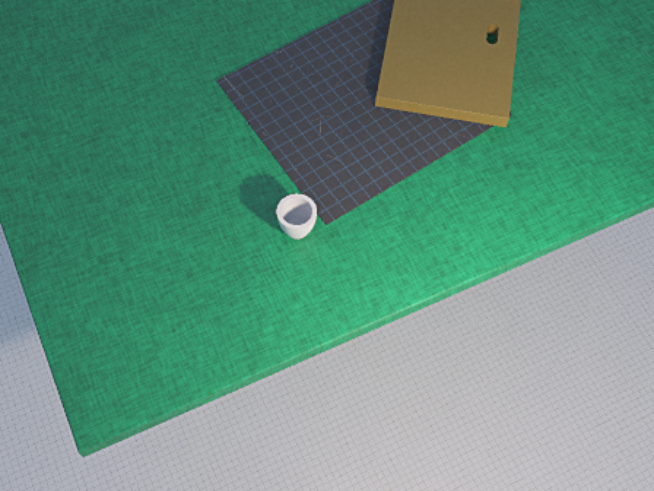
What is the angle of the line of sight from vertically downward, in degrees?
27
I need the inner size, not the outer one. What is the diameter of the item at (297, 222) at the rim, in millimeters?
37
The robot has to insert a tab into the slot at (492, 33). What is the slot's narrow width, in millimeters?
15
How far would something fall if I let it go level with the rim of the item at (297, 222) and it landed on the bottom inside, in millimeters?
37
